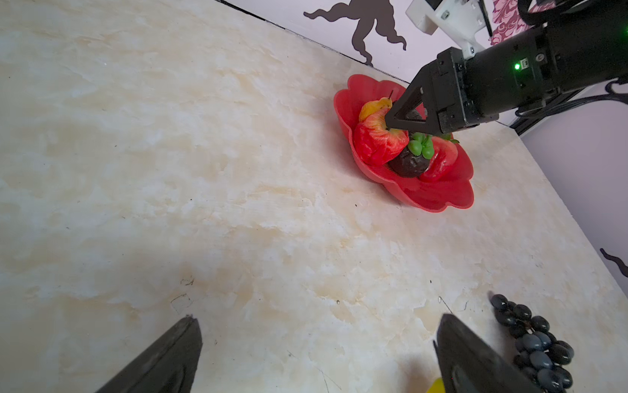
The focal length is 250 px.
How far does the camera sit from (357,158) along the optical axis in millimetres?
314

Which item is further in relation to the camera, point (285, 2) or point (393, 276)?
point (285, 2)

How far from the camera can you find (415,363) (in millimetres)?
260

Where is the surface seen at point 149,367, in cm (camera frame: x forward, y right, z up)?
(7.1, -4.5, -4.4)

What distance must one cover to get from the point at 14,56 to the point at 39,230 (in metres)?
0.18

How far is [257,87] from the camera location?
36.7 centimetres

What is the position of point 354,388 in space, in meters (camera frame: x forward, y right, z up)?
(0.226, 0.035, -0.156)

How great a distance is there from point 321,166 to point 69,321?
27.0cm

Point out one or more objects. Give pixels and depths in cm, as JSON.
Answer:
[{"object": "red apple", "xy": [376, 144], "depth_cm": 33.1}]

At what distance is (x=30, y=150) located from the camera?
213 millimetres

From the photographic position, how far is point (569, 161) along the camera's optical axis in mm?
677

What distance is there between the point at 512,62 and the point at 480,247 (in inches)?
11.03

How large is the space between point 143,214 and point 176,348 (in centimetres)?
17.9

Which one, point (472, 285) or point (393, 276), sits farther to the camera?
point (472, 285)

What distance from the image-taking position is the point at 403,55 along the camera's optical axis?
60.1 centimetres

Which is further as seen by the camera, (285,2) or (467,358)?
(285,2)

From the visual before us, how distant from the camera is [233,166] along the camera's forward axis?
28.6 centimetres

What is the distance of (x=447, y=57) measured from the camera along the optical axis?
0.717 feet
